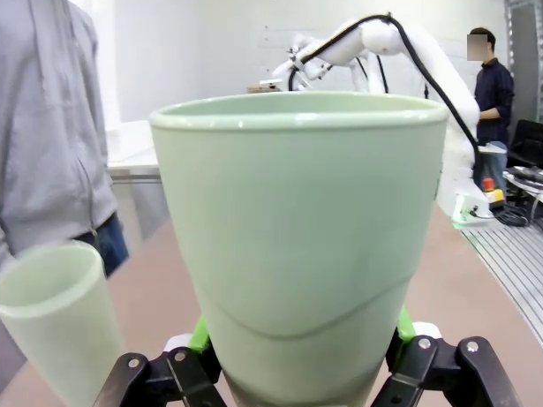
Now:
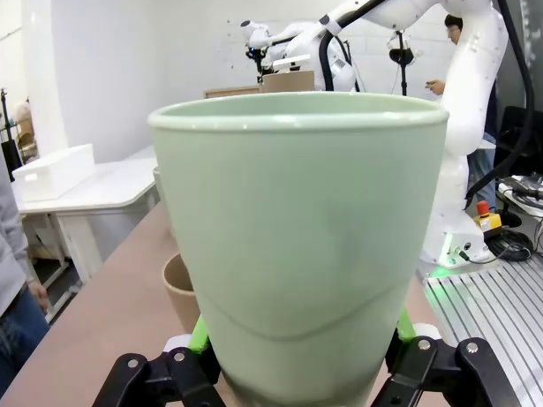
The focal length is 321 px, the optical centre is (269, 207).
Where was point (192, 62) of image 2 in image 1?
[229, 62]
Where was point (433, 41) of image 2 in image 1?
[453, 56]
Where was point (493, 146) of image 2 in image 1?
[502, 151]
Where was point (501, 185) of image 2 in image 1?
[505, 173]
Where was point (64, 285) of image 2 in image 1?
hidden
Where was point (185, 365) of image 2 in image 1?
on the gripper
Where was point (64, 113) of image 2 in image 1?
[120, 94]
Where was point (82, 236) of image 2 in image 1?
[124, 209]
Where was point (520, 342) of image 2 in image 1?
[518, 271]
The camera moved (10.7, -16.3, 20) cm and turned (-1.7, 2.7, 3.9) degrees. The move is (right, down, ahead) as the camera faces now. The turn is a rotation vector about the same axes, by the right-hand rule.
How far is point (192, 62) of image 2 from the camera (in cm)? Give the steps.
Same point in image 1: (229, 62)
Lens distortion: too large to triangulate
Depth ≈ 320.0 cm
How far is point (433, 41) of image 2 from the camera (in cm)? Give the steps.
Same point in image 1: (453, 56)
Lens distortion: too large to triangulate
Depth ≈ 291.0 cm
